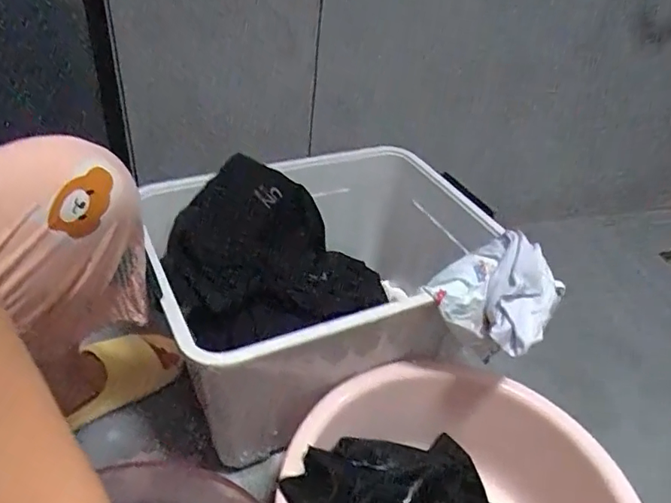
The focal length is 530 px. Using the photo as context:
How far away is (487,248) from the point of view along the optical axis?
0.670 m

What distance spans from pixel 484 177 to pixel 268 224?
1.884 ft

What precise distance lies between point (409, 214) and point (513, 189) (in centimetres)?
37.1

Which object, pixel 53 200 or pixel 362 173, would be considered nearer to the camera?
pixel 53 200

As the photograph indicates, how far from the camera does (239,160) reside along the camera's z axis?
2.441ft

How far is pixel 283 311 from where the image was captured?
0.787 m

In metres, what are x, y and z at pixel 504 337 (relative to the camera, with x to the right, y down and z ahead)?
(0.188, 0.096, 0.586)

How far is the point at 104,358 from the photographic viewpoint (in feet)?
2.409

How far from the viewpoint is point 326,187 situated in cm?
90.2

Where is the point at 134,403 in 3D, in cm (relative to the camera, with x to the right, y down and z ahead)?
(-28.5, 21.5, 74.5)

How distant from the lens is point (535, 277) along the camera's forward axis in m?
0.595

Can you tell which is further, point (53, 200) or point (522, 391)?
point (522, 391)

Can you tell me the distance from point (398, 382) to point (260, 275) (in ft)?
0.827

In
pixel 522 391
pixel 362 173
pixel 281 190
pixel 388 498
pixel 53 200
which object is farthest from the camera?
pixel 362 173

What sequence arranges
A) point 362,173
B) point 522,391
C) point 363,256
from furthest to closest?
point 363,256 > point 362,173 > point 522,391

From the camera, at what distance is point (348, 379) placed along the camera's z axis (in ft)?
2.214

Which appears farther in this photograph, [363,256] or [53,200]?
[363,256]

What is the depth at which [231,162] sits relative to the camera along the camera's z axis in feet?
2.425

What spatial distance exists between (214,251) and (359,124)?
40.4 cm

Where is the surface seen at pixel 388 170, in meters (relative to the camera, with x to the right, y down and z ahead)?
(0.085, -0.130, 0.847)

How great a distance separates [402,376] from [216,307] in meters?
0.284

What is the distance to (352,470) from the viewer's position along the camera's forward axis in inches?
23.48

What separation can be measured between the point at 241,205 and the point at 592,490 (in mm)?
572
